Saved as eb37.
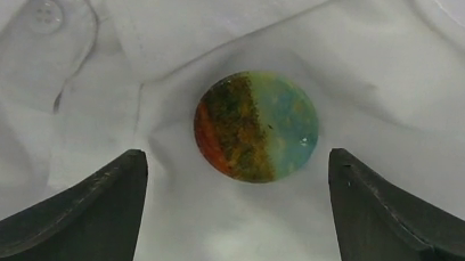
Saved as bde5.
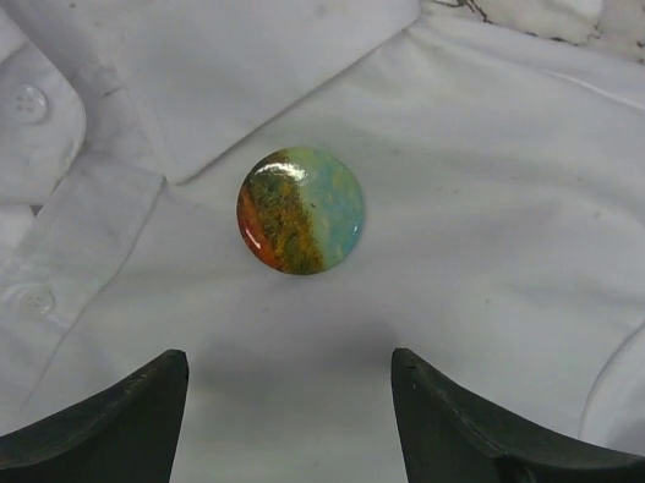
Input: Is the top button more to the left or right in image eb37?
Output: Left.
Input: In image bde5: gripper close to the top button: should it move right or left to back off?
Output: Right.
